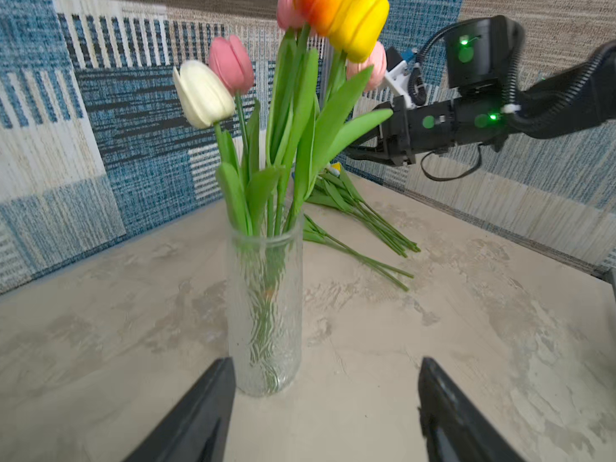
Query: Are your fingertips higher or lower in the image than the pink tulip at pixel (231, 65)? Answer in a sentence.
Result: The fingertips are lower in the image.
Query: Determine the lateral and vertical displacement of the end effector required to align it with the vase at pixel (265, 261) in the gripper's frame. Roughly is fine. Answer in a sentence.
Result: Aligning the claw with the vase at pixel (265, 261) in the gripper's own frame takes 4 cm to the left and 5 cm down.
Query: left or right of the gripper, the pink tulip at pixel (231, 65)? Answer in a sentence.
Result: I'm going with left.
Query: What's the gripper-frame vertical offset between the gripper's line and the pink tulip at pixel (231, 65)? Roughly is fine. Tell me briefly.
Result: Estimate: 8 cm up.
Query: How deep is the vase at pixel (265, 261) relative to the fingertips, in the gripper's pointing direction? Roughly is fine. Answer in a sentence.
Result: I'd say 12 cm.
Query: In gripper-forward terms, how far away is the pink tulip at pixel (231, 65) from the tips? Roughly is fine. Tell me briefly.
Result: The pink tulip at pixel (231, 65): 17 cm.
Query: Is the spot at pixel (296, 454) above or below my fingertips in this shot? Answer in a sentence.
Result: The spot at pixel (296, 454) appears below the fingertips in the shot.
